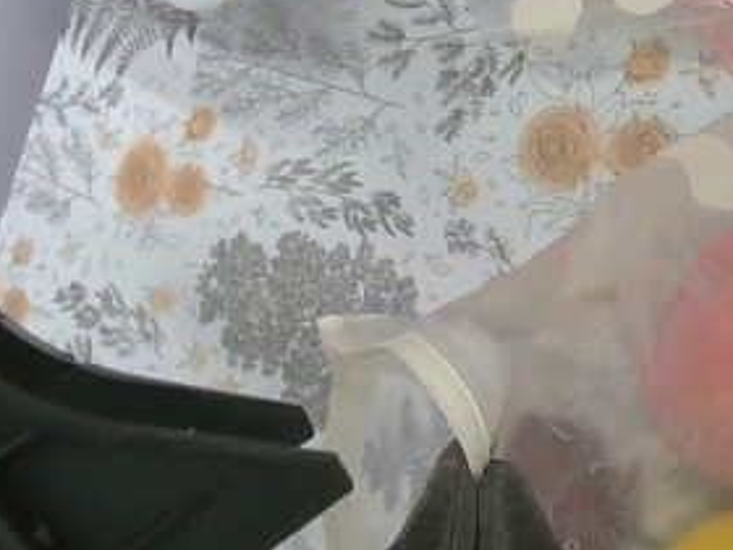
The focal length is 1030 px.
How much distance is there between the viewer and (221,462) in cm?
25.4

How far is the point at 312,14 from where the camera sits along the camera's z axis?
57.1cm

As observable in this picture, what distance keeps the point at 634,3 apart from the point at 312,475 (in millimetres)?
230

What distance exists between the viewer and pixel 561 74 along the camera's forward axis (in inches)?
18.60

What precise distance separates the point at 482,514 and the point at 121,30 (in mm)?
598

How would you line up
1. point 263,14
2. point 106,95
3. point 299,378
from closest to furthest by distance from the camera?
1. point 299,378
2. point 263,14
3. point 106,95

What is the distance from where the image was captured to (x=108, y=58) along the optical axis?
0.672m

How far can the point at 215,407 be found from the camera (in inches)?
13.45

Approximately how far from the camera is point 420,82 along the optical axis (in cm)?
52.2

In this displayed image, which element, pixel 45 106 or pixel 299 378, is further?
pixel 45 106

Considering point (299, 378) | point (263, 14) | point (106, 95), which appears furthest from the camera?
point (106, 95)

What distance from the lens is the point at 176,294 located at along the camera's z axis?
0.612 meters

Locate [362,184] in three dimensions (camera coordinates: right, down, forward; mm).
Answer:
(-1, -46, 537)

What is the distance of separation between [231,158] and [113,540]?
0.373 meters

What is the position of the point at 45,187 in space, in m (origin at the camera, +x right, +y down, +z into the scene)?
(-0.205, -0.055, 0.698)

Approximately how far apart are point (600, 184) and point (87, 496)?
285 mm

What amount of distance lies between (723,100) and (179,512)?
0.291 meters

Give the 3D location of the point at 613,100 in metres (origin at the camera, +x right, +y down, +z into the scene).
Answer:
(0.110, -0.077, 0.455)

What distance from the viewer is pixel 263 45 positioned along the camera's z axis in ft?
1.940

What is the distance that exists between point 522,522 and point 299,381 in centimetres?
43.9

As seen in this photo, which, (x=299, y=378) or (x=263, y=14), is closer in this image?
(x=299, y=378)

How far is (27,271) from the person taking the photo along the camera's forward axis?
2.299 feet
